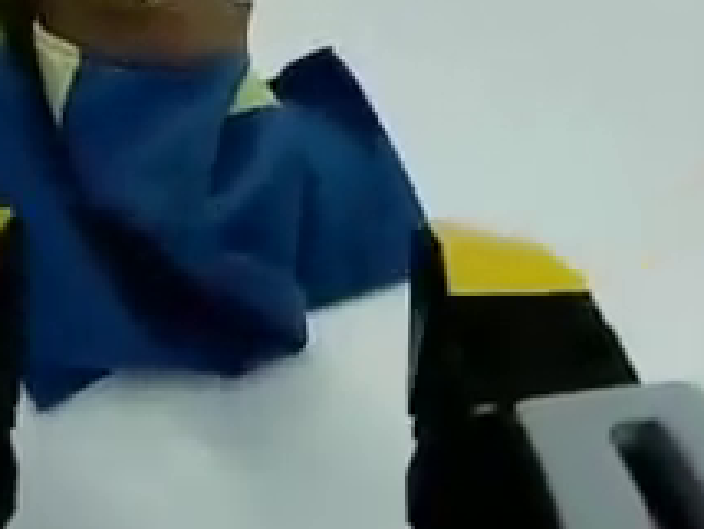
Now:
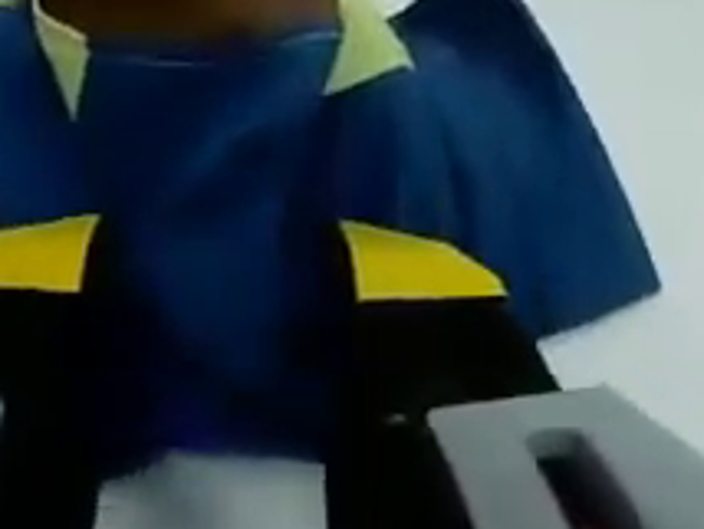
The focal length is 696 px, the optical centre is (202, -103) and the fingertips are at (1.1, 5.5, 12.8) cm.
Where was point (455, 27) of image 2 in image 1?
[308, 94]
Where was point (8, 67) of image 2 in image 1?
out of view
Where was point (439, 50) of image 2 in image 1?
[304, 102]
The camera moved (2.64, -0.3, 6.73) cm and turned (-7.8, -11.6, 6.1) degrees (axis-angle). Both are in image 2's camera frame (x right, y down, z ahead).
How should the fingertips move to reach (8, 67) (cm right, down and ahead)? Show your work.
In image 1: out of view, so can't triangulate
Estimated depth ≈ 14.5 cm
Right of the camera ≈ -4.3 cm
Down from the camera ≈ 3.7 cm
From the fingertips = (right, down, depth) - fingertips = (-4.3, 3.7, 14.5) - (1.1, 5.5, 12.8) = (-5.4, -1.8, 1.7) cm
If I closed now, would that point be between the fingertips? no
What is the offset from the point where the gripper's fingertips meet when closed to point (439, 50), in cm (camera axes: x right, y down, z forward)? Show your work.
In image 1: (304, 102)
Lens distortion: large, but it has little effect on this depth
Without the rotation = (304, 102) rotated by (7.8, 11.6, -6.1) degrees = (466, -9)
Disparity in y = -9 - 50 = -59 px
Pixels from centre = -9 - (-103) = 94 px
Depth = (focal length × move down - pixels from centre × move ahead) / disparity = (696 × (-0.3) - 94 × 6.73) / (-59) = (-208.8 - 632.62) / (-59) = -841.42 / (-59) = 14.3 cm
Right of the camera ≈ 5.2 cm
Down from the camera ≈ 3.3 cm
From the fingertips = (right, down, depth) - fingertips = (5.2, 3.3, 14.3) - (1.1, 5.5, 12.8) = (4.1, -2.2, 1.5) cm
If I closed now, would that point be between the fingertips? no
